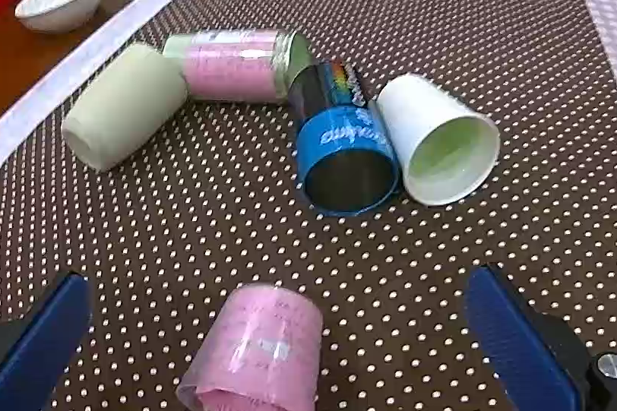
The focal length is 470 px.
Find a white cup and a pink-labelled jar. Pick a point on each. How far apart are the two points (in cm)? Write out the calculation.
White cup: at (447, 147), depth ≈ 32.5 cm
Pink-labelled jar: at (227, 65), depth ≈ 40.7 cm
Difference across the image ≈ 18.1 cm
Depth difference = 40.7 - 32.5 = 8.2 cm
Total distance = sqrt(difference across the image^2 + depth difference^2) = sqrt(18.1^2 + 8.2^2) = 19.9 cm
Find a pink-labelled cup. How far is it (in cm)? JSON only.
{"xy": [252, 374], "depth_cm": 19.5}
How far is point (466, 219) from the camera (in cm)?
30.5
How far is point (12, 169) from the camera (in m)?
0.434
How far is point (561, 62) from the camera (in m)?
0.419
